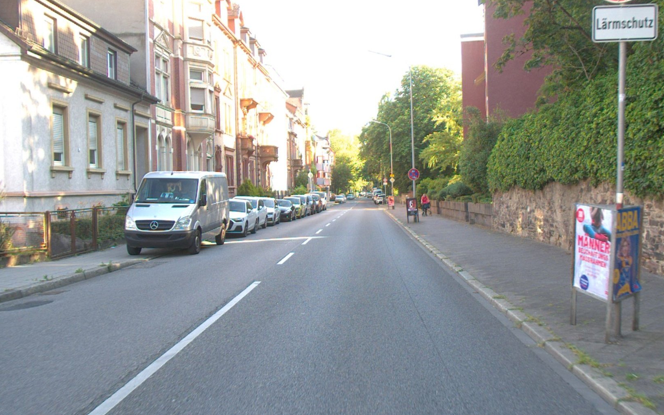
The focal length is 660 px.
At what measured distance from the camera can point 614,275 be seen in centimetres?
1060

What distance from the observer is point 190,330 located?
7.64m

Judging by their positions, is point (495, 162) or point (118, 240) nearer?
point (118, 240)

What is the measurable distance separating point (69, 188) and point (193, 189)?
18.5 feet

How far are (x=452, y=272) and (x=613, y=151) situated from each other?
12.3 ft

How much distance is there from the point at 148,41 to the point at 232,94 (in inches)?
735

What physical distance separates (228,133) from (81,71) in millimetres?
26404

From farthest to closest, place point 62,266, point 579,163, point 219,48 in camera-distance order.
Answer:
point 219,48
point 62,266
point 579,163

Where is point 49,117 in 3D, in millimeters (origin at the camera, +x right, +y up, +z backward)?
(-9216, 2816, -21692)

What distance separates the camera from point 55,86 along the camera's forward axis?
22191 mm

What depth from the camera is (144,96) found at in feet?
95.9

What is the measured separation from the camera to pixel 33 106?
813 inches

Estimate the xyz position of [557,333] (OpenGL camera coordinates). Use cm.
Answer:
(240, -128, -696)

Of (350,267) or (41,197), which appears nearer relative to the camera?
(350,267)

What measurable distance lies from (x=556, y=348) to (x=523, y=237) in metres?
12.7

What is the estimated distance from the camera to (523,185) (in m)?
18.8

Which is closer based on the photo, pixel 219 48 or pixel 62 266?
pixel 62 266

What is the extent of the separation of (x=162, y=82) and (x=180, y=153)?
4.08m

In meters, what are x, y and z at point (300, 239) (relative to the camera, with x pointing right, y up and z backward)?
(-1.10, -1.06, -23.03)

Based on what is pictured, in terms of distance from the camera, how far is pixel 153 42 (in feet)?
106

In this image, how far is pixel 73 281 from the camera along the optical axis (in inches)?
518

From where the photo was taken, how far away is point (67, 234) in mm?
20222

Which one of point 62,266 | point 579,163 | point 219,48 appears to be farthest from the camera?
point 219,48
